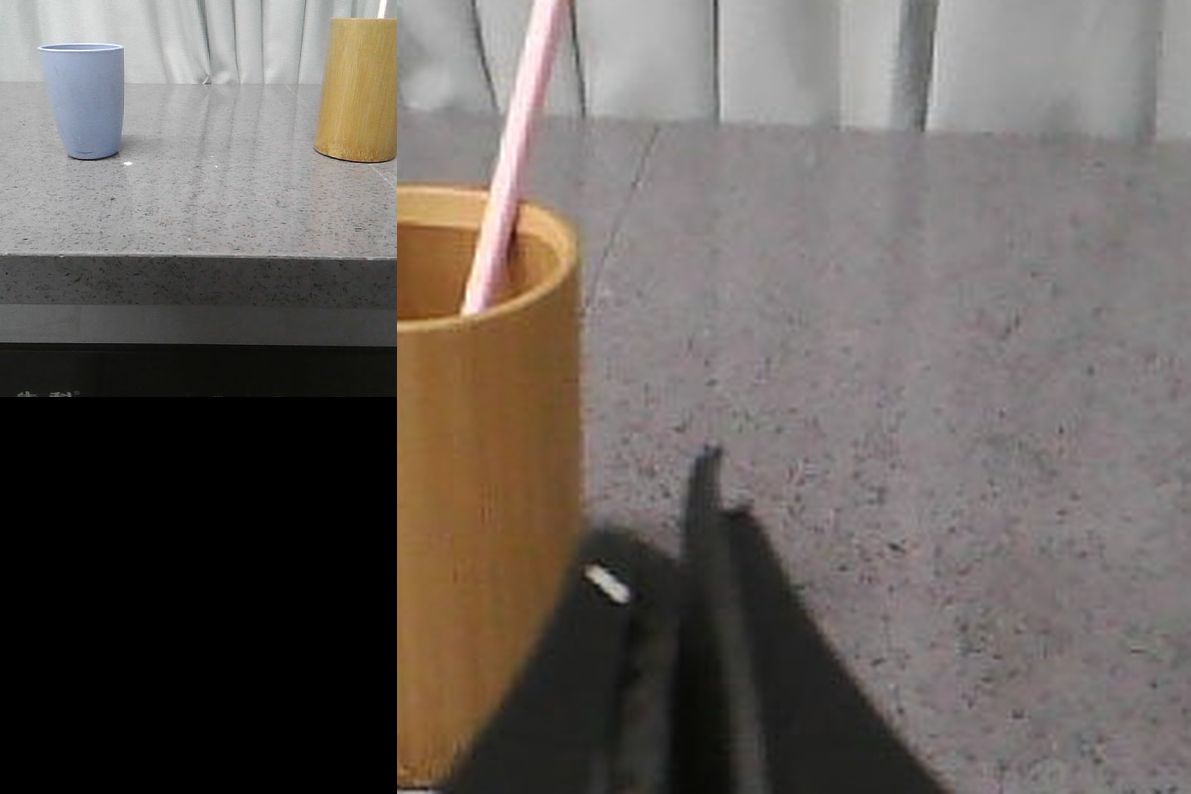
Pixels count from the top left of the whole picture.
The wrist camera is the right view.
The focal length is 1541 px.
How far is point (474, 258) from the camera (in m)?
0.406
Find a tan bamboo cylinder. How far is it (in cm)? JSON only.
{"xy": [410, 482], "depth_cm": 34.7}
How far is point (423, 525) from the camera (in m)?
0.352
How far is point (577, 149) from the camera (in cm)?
77.9
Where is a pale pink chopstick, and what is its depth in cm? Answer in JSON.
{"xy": [533, 82], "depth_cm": 37.5}
